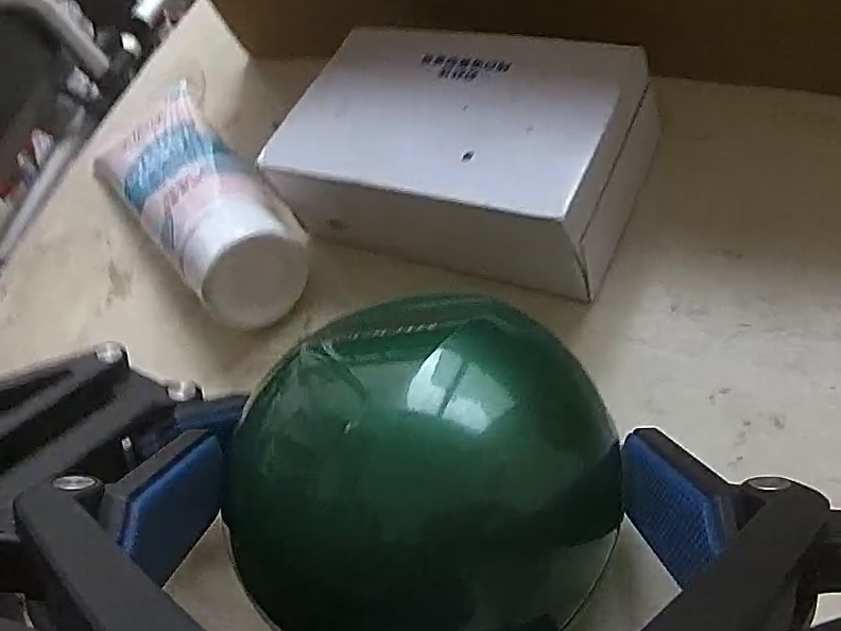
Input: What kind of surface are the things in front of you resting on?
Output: They are on a pale, cream-coloured tabletop with some scuffs and marks.
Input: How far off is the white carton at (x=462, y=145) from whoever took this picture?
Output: It's roughly 19.8 cm from the lens.
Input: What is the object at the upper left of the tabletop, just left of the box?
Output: It is a pink and teal squeeze tube with a white cap.
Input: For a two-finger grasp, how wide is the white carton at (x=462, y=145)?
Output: Maybe 6.7 cm.
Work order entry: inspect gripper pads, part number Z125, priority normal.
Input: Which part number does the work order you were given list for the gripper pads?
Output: The work order lists part number Z125.
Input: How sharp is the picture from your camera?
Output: Somewhat soft and blurry
